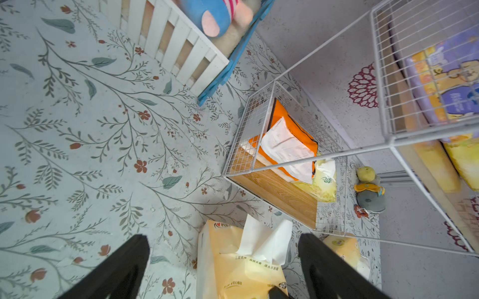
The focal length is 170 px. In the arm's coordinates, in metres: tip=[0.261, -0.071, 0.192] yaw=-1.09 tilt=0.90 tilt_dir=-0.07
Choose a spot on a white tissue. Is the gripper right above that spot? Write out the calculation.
White tissue: pixel (263, 244)
Where the gripper would land: (157, 214)
Offset right in the image: about 0.113 m
Offset up in the image: about -0.033 m
Image right, in the arm's axes = (cos(yaw), sin(yaw)) = (cos(-1.09), sin(-1.09)) = (0.462, -0.887)
Image up, in the arm's axes = (-sin(yaw), cos(yaw)) = (0.887, 0.462)
Move = offset right * image right + offset up * image up = 0.113 * (0.462, -0.887) + (-0.033) * (0.887, 0.462) = (0.023, -0.115) m
New position = tip + move = (0.261, -0.071) + (0.023, -0.115) = (0.284, -0.186) m
Distance to move = sqrt(0.023^2 + (-0.115)^2) = 0.117 m
Lined up (within 0.02 m)? 0.117 >= 0.02, so no
